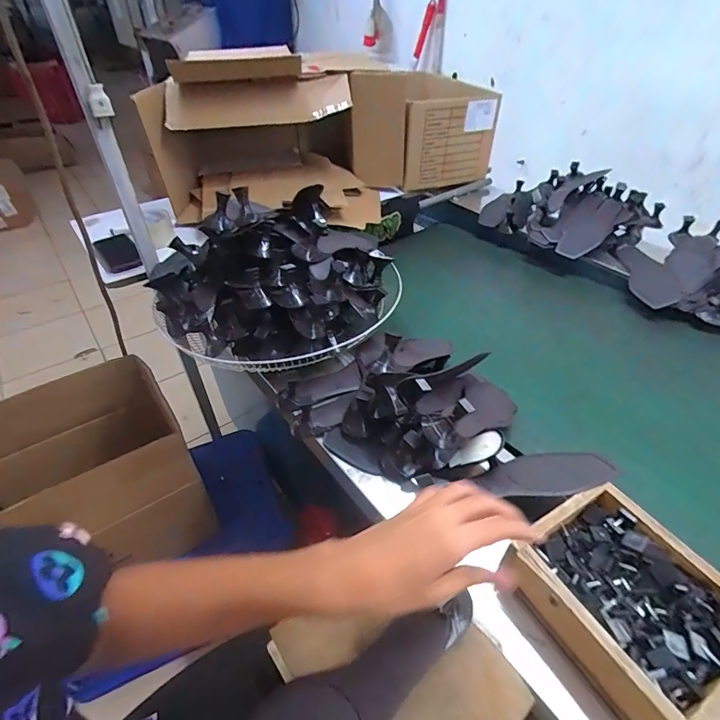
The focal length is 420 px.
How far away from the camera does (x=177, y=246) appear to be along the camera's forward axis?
0.679 m

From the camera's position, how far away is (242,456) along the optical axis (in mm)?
1137

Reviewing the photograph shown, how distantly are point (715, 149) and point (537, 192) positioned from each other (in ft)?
2.879

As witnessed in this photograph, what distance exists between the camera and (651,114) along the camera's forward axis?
1.556 metres

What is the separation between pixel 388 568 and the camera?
299mm

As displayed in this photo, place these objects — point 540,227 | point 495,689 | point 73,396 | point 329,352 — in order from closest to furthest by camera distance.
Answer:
1. point 495,689
2. point 329,352
3. point 73,396
4. point 540,227

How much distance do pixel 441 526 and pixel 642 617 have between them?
0.246 m

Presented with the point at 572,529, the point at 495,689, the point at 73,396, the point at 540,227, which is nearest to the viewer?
the point at 495,689

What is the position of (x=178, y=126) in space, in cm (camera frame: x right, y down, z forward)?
(-43.4, -56.1, 100.4)

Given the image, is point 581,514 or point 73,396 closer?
point 581,514

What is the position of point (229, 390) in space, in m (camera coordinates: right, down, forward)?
(-0.501, 0.116, 1.616)

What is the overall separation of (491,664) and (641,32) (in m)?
2.044

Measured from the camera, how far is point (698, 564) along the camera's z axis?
39.6 centimetres

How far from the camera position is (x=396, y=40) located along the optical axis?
236.0 cm

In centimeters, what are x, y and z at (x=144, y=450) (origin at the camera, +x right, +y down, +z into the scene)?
(-38.3, 16.1, 74.3)

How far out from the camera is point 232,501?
1121 mm

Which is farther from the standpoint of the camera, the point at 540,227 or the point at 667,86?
the point at 667,86

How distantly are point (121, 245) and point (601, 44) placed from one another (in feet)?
6.088

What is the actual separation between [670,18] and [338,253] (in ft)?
5.467

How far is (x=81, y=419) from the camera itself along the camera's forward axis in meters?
0.927

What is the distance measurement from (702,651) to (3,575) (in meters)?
0.547

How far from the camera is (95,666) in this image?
13.20 inches

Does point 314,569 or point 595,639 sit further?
point 595,639
